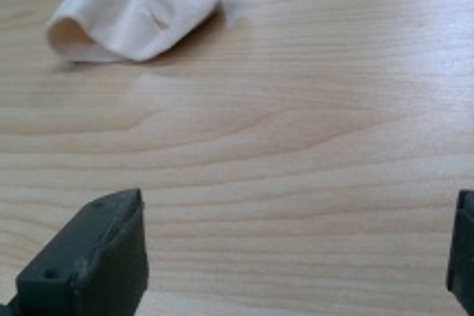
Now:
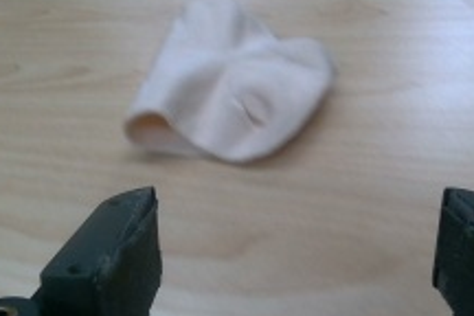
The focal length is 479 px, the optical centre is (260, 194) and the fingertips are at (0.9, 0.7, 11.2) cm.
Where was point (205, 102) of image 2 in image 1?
[120, 14]
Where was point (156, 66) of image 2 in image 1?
out of view
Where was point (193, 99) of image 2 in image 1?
[109, 11]
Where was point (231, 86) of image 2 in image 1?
out of view
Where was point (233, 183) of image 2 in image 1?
[142, 79]
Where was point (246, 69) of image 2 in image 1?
out of view
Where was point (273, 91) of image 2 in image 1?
out of view
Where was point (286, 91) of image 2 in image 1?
out of view
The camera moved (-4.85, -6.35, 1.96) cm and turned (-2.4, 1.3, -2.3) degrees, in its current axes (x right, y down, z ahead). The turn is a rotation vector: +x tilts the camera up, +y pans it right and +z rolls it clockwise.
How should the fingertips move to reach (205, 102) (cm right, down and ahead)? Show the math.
Match in image 1: (120, 14)
Lens distortion: small
Without the rotation = (120, 14) rotated by (2.4, -1.3, 2.3) degrees = (114, -16)
Shift in y = -16 - 102 = -118 px
Pixels from centre = -16 - 194 = -210 px
Depth = (focal length * move down - pixels from centre * move ahead) / shift = (479 * (-6.35) - (-210) * 1.96) / (-118) = (-3041.65 - (-411.6)) / (-118) = -2630.05 / (-118) = 22.3 cm
Right of the camera = (x - centre x) * depth / focal length = (205 - 260) * 22.3 / 479 = -2.6 cm
Down from the camera = (y - centre y) * depth / focal length = (102 - 194) * 22.3 / 479 = -4.3 cm
Offset = (right, down, depth) - fingertips = (-2.6, -4.3, 22.3) - (0.9, 0.7, 11.2) = (-3.5, -5.0, 11.1) cm
Between the fingers? no
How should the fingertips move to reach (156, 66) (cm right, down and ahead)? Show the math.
Match in image 1: out of view, so can't triangulate
Depth by eye ~ 22.3 cm
Right of the camera = (x - centre x) * depth / focal length = (156 - 260) * 22.3 / 479 = -4.8 cm
Down from the camera = (y - centre y) * depth / focal length = (66 - 194) * 22.3 / 479 = -6.0 cm
Offset = (right, down, depth) - fingertips = (-4.8, -6.0, 22.3) - (0.9, 0.7, 11.2) = (-5.7, -6.7, 11.1) cm
Between the fingers? no
